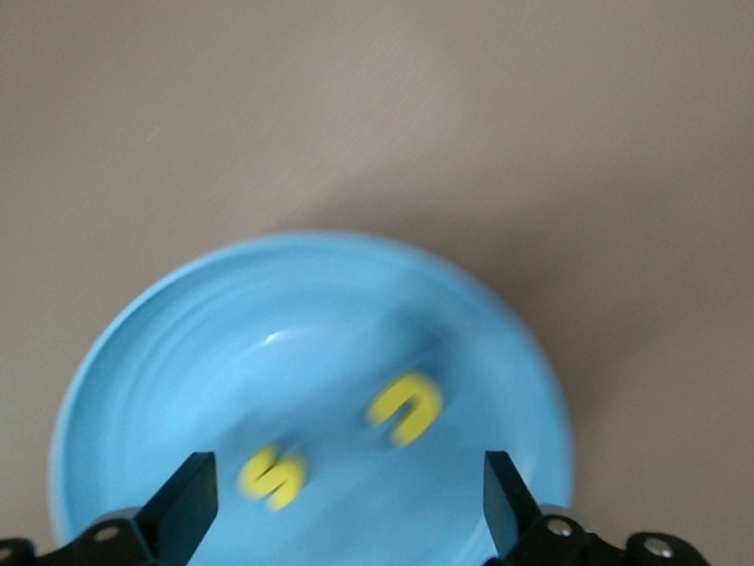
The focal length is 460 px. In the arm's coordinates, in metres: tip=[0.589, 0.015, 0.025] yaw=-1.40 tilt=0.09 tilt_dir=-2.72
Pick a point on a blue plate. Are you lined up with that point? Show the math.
Blue plate: at (271, 342)
Where the gripper would land: (354, 426)
Gap right in the picture ≈ -0.033 m
Gap up in the picture ≈ 0.036 m
Picture right, in the arm's axes = (cos(yaw), sin(yaw)) = (cos(-1.40), sin(-1.40)) = (0.170, -0.985)
Picture up, in the arm's axes = (-sin(yaw), cos(yaw)) = (0.985, 0.170)
Move = gap right × picture right + gap up × picture up = -0.033 × (0.170, -0.985) + 0.036 × (0.985, 0.170) = (0.030, 0.039) m
Target = tip + move = (0.589, 0.015) + (0.030, 0.039) = (0.619, 0.054) m
Distance to move = √(0.030² + 0.039²) = 0.049 m
Lined up (within 0.02 m)? 0.049 ≥ 0.02, so no
